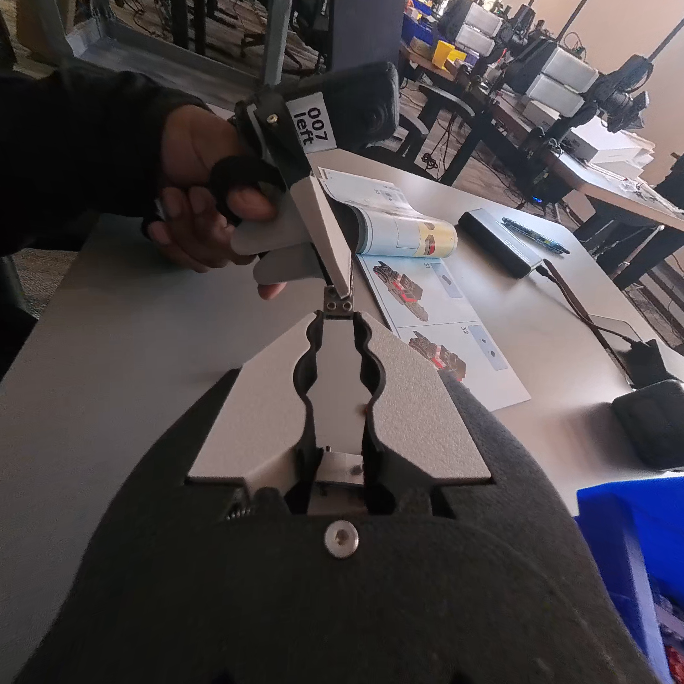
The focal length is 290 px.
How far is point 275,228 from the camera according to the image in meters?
0.16

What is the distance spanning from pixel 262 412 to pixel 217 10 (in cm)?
542.7

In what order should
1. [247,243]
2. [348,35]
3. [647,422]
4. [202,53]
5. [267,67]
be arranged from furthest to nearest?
[202,53], [267,67], [348,35], [647,422], [247,243]

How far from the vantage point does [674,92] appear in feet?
9.12

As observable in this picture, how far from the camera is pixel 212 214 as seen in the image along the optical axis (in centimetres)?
18.1

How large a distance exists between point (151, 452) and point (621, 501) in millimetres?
263

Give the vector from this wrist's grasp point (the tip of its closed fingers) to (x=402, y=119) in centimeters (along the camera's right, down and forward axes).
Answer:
(15.4, -54.7, 57.2)

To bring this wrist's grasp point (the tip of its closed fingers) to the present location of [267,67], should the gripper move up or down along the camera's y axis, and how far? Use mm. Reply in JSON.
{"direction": "up", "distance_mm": 1259}

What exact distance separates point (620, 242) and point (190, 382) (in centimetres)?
193.3

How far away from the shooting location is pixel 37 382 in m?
0.16

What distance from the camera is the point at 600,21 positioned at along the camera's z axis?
317.5cm

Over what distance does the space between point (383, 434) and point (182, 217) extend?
185 millimetres

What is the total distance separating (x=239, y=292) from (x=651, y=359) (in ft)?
1.71

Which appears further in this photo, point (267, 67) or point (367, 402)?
point (267, 67)

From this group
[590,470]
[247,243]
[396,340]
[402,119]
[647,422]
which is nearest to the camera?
[396,340]

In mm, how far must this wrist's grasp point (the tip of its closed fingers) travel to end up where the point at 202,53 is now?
3629

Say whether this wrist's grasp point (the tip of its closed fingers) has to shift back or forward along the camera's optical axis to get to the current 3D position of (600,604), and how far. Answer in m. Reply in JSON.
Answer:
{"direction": "back", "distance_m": 0.106}

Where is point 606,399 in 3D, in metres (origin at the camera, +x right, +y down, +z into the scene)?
(0.299, 0.066, 0.325)

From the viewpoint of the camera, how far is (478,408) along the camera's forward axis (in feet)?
0.27

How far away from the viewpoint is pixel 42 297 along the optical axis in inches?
35.65

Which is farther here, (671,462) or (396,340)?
(671,462)

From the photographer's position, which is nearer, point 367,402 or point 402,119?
point 367,402

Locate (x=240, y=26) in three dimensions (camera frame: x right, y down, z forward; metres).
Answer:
(-1.194, -3.698, 3.368)

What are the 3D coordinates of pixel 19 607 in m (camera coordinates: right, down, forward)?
(-0.129, 0.107, 0.115)

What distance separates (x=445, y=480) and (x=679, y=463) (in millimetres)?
358

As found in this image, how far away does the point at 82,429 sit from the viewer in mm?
154

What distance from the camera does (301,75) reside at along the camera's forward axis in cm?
287.9
